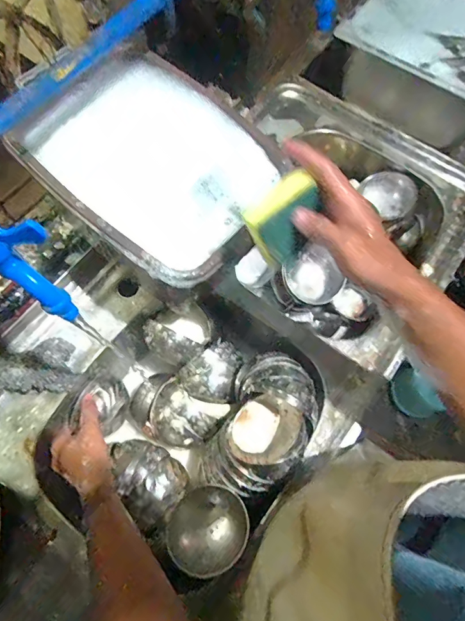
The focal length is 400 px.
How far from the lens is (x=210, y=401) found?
24.83 inches

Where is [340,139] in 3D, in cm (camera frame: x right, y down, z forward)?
(21.8, -34.6, 82.0)

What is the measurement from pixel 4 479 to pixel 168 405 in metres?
0.242

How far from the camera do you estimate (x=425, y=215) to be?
777mm

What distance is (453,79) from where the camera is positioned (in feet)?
2.147

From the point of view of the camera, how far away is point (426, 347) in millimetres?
410

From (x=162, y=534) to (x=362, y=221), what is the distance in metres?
0.466

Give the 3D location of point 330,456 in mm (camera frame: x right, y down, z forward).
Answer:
(139, 207, 564)

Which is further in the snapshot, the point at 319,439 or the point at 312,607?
the point at 319,439

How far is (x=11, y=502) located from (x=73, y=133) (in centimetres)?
50.2

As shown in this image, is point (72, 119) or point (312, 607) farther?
point (72, 119)

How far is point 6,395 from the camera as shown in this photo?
1.883 feet

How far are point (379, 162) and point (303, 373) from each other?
18.84 inches

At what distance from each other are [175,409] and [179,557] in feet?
0.656

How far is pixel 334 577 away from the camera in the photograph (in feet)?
0.875

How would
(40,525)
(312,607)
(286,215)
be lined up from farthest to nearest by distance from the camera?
(40,525)
(286,215)
(312,607)

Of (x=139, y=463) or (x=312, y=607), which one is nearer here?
(x=312, y=607)

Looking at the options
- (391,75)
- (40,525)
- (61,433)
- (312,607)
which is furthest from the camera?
(391,75)

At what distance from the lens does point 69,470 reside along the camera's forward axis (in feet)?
1.762

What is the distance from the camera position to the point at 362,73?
2.554ft

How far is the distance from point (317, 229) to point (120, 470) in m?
0.453

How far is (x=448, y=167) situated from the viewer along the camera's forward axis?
0.759 meters

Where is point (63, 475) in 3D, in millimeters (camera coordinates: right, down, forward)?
(-234, 228, 542)
